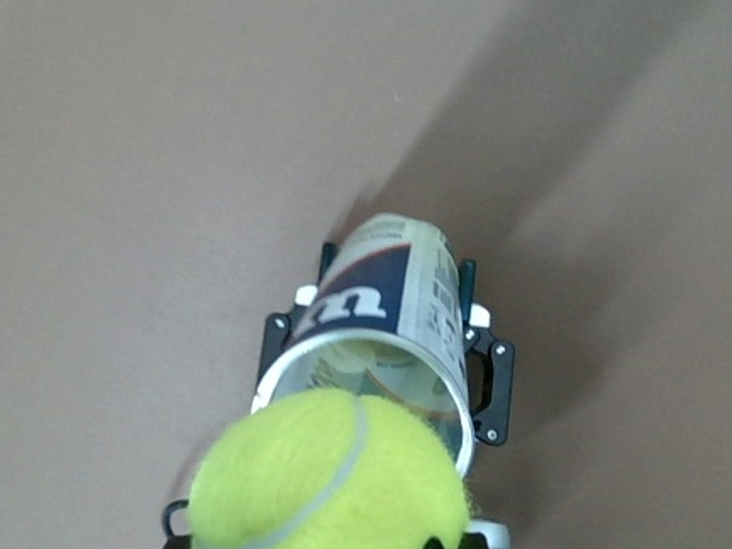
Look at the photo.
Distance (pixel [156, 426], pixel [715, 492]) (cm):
40.5
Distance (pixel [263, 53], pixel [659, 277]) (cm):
26.8
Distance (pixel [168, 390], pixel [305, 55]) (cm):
25.3
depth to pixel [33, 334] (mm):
467
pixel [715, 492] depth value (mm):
444
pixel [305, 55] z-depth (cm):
37.7
